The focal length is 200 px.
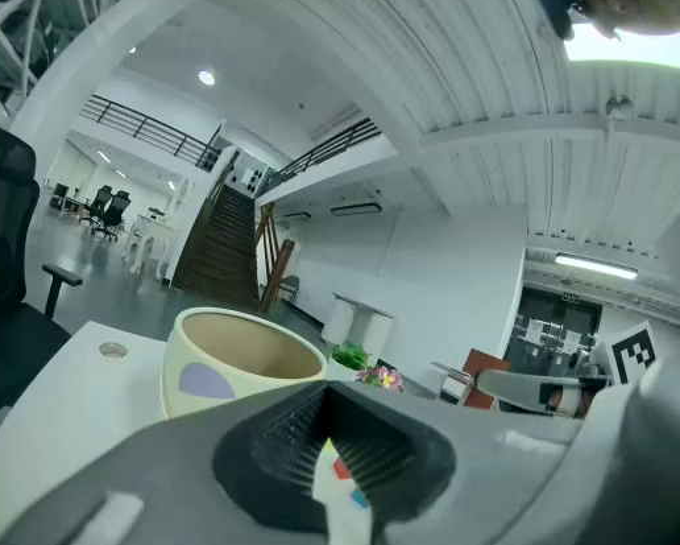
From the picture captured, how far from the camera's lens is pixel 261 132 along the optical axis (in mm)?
4552

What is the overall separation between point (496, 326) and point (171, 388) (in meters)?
2.590

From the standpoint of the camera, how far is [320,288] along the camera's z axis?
3.774m

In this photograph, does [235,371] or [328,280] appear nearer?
[235,371]

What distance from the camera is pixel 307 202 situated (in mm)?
4183

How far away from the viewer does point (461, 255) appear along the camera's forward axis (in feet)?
7.701

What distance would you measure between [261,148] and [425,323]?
19.932 feet

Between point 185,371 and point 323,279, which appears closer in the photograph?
point 185,371

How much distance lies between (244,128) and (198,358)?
643.5cm

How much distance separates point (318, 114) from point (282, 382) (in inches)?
226.85

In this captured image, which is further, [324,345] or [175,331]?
[324,345]

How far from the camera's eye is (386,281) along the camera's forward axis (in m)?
2.919

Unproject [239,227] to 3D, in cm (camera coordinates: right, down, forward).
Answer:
(-215.0, -98.8, 391.6)

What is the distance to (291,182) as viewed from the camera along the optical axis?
3758 millimetres

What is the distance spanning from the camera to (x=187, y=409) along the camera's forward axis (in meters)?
0.114

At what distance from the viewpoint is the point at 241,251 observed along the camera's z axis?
3.513 m

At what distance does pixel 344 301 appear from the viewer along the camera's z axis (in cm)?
280.5

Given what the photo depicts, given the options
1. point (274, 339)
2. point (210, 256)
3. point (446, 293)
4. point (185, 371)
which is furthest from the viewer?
point (210, 256)

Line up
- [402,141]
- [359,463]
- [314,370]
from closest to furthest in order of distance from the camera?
[359,463], [314,370], [402,141]

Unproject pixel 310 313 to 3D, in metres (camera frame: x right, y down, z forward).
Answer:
(-0.572, 0.796, 3.768)

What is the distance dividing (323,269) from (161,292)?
8.970 ft

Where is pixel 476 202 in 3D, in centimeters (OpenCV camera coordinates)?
(182.5, -94.1, 234.8)

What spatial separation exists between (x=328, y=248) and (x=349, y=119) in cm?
304.6
